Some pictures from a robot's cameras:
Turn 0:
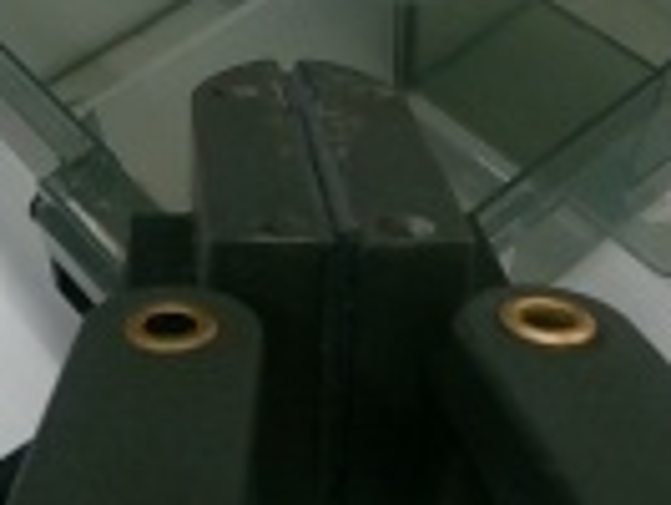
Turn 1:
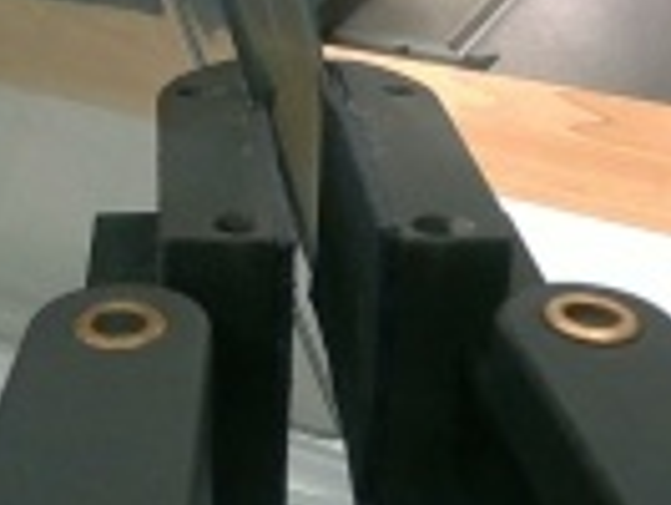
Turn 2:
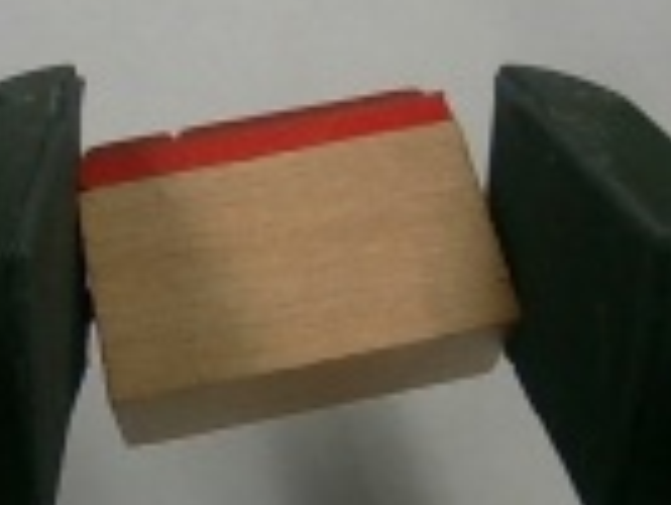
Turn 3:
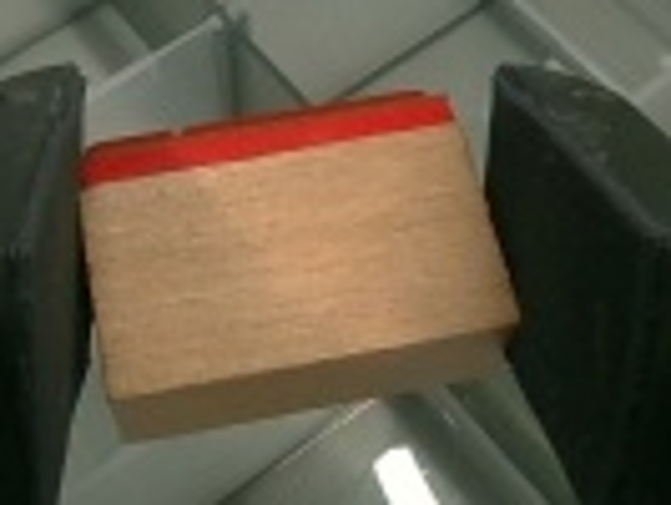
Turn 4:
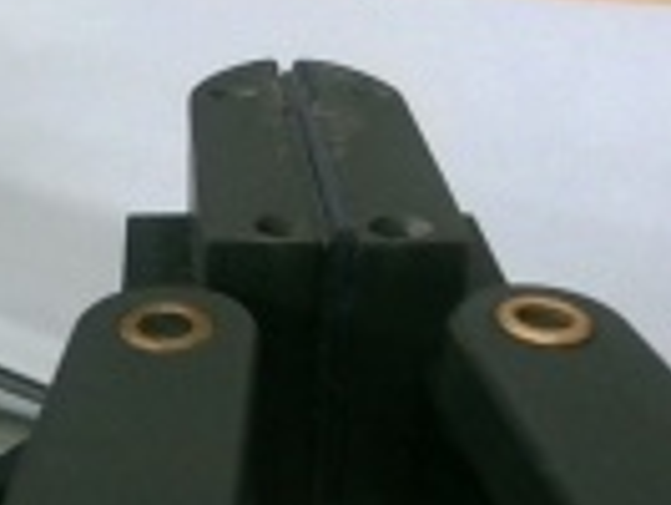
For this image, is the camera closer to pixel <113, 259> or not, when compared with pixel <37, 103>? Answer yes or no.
Yes
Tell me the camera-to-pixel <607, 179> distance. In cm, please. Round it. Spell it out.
Twenty-four centimetres
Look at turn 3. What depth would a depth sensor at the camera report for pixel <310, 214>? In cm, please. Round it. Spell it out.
Nine centimetres
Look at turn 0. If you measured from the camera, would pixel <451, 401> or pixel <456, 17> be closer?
Pixel <451, 401>
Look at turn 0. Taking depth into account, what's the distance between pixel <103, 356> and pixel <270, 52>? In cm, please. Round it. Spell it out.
Ten centimetres
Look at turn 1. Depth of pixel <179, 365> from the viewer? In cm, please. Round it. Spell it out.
Seven centimetres
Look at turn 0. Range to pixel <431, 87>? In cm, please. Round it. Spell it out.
Twenty centimetres
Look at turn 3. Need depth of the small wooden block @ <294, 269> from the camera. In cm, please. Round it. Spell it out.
Nine centimetres
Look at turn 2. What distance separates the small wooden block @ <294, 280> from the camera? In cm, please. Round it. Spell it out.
Nine centimetres
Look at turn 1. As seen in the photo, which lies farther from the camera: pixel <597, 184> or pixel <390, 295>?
Pixel <597, 184>
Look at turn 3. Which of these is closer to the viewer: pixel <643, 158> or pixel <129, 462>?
Pixel <643, 158>
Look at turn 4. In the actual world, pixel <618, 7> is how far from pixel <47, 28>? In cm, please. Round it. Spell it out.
Eighteen centimetres
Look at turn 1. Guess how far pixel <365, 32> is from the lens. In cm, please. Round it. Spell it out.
One hundred eighty-nine centimetres
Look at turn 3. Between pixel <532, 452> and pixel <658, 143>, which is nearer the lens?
Pixel <658, 143>
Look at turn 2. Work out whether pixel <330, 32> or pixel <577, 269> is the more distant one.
Pixel <330, 32>
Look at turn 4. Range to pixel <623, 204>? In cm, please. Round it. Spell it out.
Twenty-three centimetres
